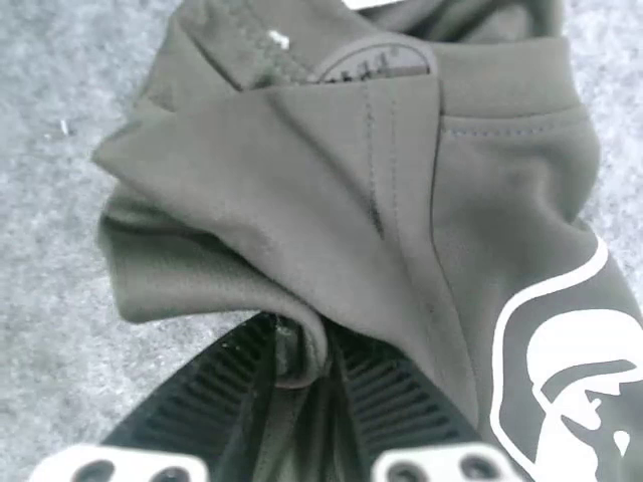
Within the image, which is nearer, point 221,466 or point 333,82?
point 221,466

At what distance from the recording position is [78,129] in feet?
0.399

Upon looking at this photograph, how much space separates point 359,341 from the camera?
0.117 m

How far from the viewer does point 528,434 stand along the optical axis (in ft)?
0.470

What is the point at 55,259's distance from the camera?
0.125 m

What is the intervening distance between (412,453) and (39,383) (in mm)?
109

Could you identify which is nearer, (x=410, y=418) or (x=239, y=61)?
(x=410, y=418)

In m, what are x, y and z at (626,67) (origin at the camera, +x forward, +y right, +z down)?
(0.153, 0.100, -0.059)

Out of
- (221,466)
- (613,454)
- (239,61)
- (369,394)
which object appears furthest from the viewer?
(613,454)

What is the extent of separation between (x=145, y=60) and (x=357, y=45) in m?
0.057

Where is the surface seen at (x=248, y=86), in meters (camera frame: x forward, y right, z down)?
(0.121, -0.022, -0.041)

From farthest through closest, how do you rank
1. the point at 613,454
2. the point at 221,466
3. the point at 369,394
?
the point at 613,454, the point at 369,394, the point at 221,466

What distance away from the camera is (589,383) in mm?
143

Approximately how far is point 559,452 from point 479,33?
0.130 m

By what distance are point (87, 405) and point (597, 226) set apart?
0.173m

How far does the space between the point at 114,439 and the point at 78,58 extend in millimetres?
97

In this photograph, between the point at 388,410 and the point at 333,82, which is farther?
the point at 333,82

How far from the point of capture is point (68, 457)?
70mm

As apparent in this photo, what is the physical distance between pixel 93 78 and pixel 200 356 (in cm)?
7.9

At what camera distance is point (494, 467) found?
72 millimetres

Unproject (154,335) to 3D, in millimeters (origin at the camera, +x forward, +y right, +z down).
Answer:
(132, -52, 28)

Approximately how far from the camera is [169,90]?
11.9 cm

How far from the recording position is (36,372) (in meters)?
0.128
